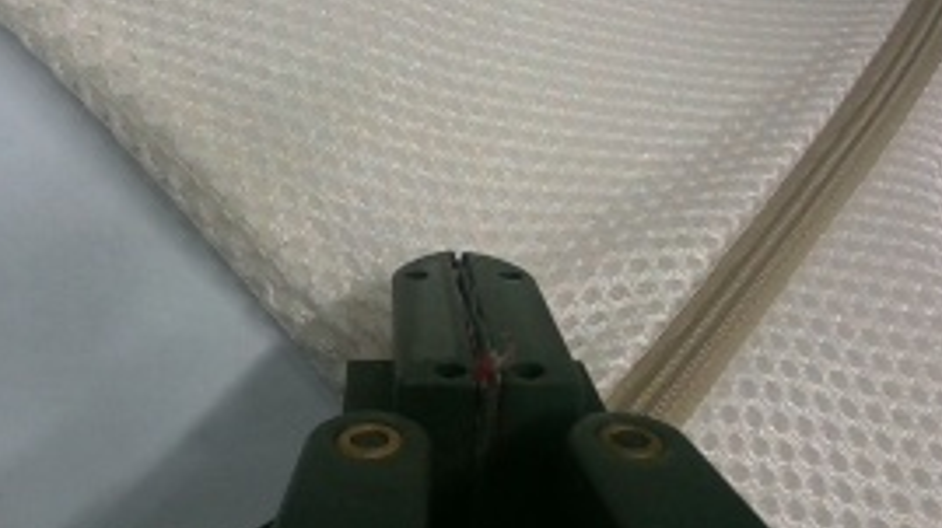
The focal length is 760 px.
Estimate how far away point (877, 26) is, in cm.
15.9
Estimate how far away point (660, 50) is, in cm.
14.6
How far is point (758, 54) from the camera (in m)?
0.150
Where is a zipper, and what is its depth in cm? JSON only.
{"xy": [670, 375], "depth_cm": 11.3}
